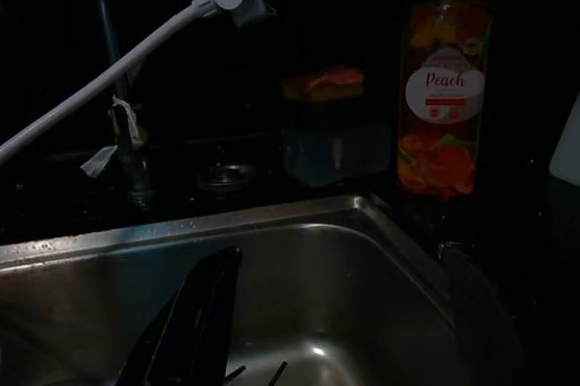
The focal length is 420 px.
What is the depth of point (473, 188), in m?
0.47
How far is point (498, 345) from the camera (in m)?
0.08
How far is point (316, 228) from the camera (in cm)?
50.2
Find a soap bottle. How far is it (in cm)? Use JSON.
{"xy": [445, 46], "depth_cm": 41.7}
